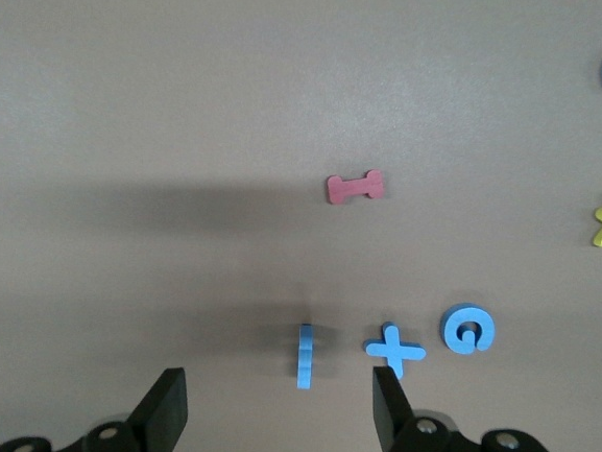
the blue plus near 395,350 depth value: 252 millimeters
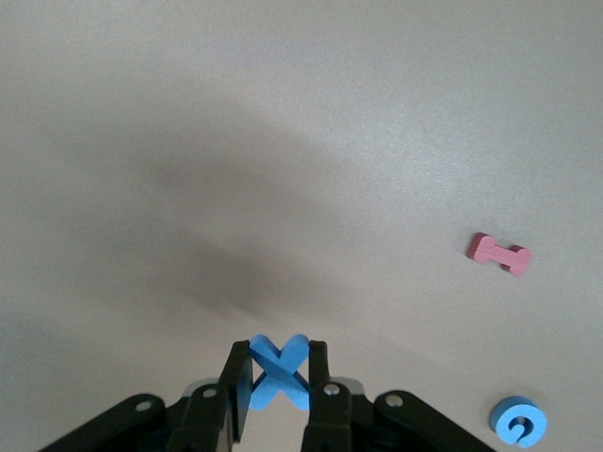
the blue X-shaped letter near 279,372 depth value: 145 millimeters
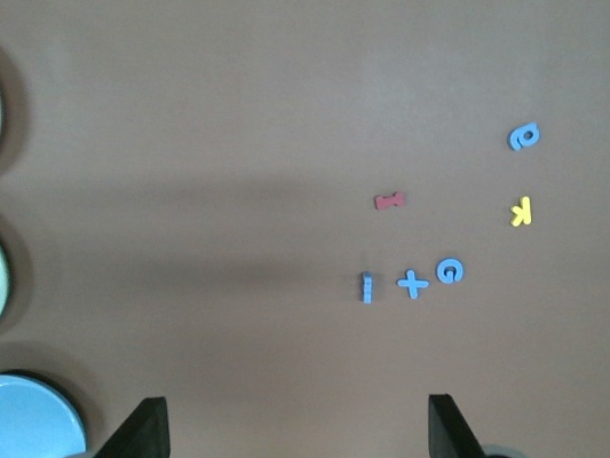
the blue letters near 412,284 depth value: 543 millimeters
